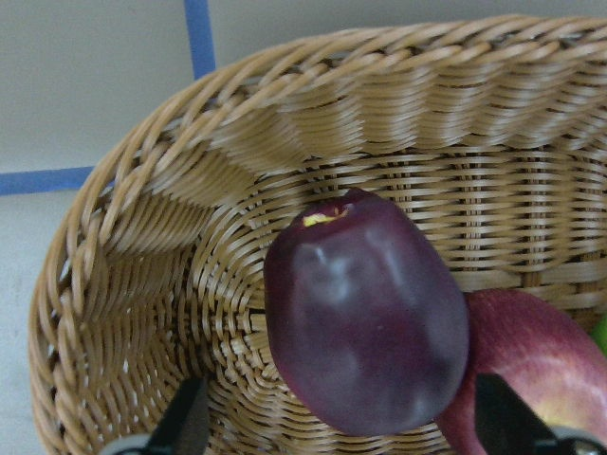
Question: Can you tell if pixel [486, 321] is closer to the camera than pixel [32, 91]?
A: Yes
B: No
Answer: A

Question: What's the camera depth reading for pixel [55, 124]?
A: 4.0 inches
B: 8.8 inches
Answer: B

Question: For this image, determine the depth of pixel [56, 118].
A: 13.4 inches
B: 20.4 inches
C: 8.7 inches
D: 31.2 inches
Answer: C

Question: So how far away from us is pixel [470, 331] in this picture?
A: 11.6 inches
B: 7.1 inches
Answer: B

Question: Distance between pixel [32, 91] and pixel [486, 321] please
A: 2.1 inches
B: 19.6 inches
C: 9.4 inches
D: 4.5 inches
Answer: C

